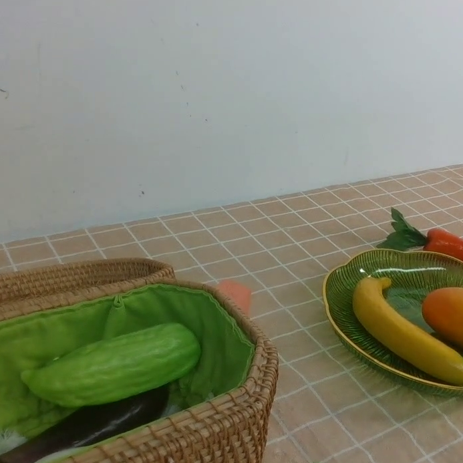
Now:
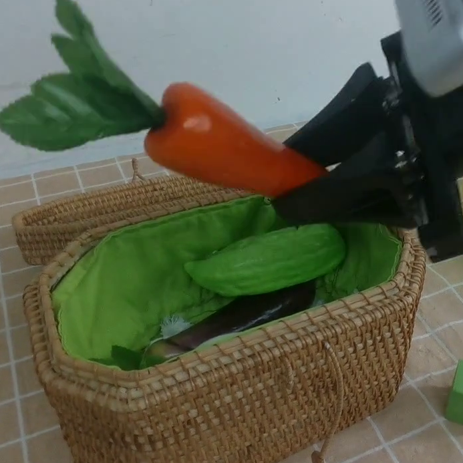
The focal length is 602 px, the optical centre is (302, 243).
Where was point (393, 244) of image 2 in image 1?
[246, 346]
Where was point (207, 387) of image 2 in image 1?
out of view
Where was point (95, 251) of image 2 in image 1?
out of view
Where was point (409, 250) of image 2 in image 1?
[262, 354]
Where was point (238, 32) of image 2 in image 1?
[101, 128]
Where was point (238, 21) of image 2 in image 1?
[101, 117]
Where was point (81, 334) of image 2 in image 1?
out of view
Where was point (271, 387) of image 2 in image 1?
out of view
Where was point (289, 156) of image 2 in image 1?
moved
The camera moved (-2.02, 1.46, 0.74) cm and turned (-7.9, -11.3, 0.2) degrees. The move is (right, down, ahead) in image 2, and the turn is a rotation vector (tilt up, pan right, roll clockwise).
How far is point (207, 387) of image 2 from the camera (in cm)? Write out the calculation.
Same point in image 1: out of view, so can't triangulate
Estimated depth ≈ 35.3 cm
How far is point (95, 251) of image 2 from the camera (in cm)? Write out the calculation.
Same point in image 1: out of view, so can't triangulate
Estimated depth ≈ 43.2 cm
